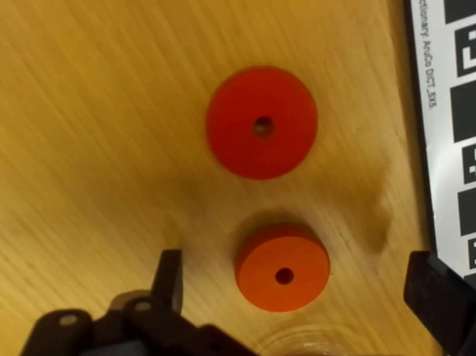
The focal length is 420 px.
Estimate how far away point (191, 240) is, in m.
0.16
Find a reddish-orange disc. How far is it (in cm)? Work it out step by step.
Location: (262, 110)
Opposite edges: (261, 66), (261, 179)
Apparent size = 179 - 66 = 113 px
Real size: about 3.6 cm
Distance = focal length * real size / apparent size = 420 * 3.6 / 113 = 13.4 cm
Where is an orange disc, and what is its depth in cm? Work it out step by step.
Location: (282, 261)
Opposite edges: (235, 268), (329, 268)
Apparent size = 329 - 235 = 94 px
Real size: about 3.6 cm
Distance = focal length * real size / apparent size = 420 * 3.6 / 94 = 16.1 cm
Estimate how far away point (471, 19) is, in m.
0.13
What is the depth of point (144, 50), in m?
0.13
